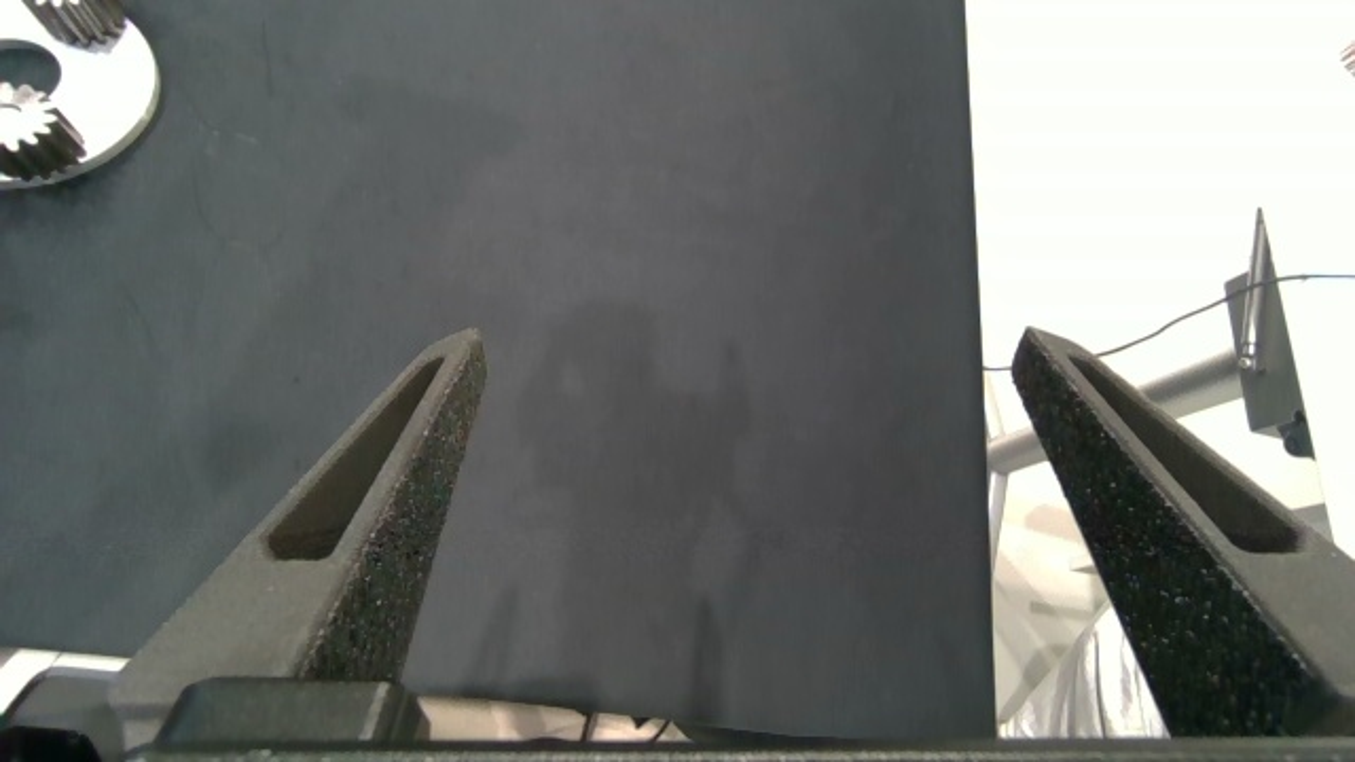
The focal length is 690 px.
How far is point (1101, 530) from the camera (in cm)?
9.8
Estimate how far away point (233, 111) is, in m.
0.412
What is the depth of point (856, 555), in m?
0.402
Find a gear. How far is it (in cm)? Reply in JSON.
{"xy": [39, 138], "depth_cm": 35.9}
